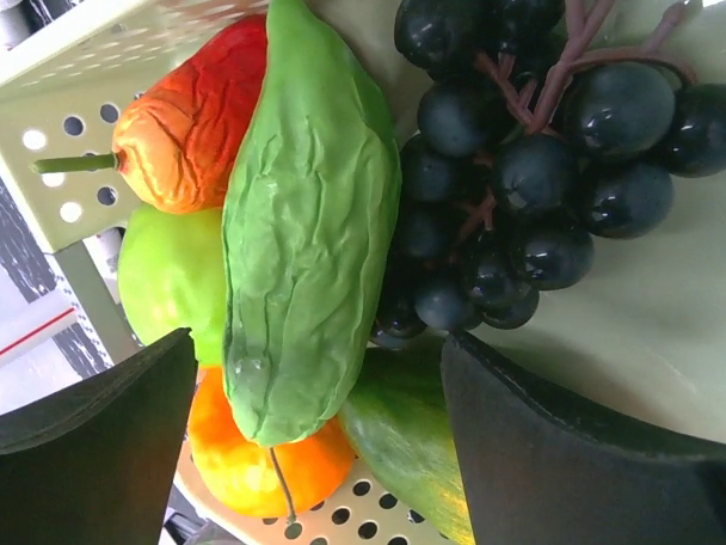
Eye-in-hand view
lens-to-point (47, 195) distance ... 19.0 cm.
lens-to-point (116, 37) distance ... 12.5 cm.
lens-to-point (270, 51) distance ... 10.9 cm.
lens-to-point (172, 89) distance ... 13.1 cm.
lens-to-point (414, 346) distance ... 19.9 cm.
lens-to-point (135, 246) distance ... 17.6 cm.
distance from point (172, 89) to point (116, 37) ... 1.8 cm.
